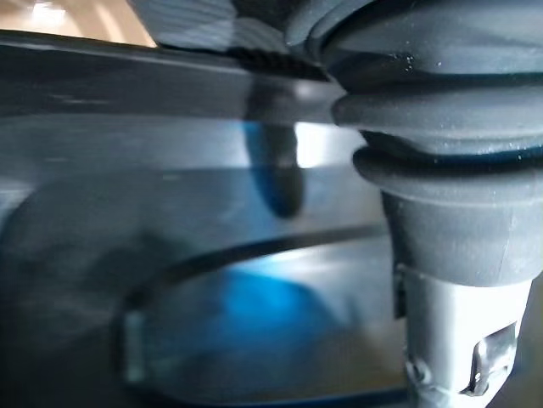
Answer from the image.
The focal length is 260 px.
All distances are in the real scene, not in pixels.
The Euclidean distance from point column 75, row 87 to point column 261, row 79 measures 7.4 cm.
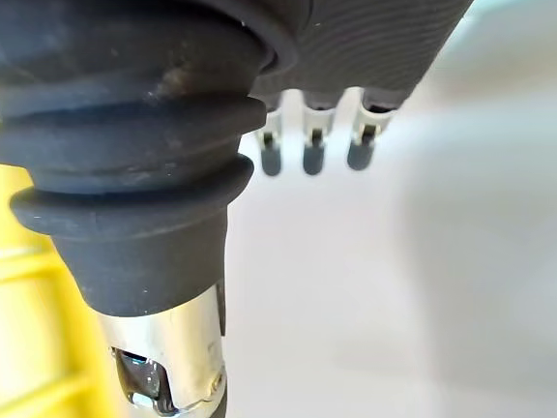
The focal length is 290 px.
The Euclidean distance from point column 398, row 29 to point column 337, row 63 measures 1.7 cm.
